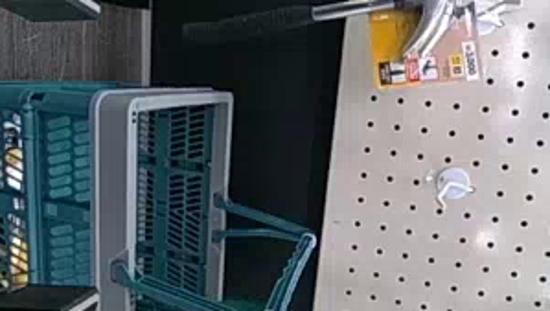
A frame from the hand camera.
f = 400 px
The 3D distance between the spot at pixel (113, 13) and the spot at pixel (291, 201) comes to 31.4 centimeters.
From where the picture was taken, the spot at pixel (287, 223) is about 43.8 centimeters away.
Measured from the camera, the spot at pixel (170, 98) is 31.4 centimeters away.
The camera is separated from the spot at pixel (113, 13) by 47.5 centimeters.
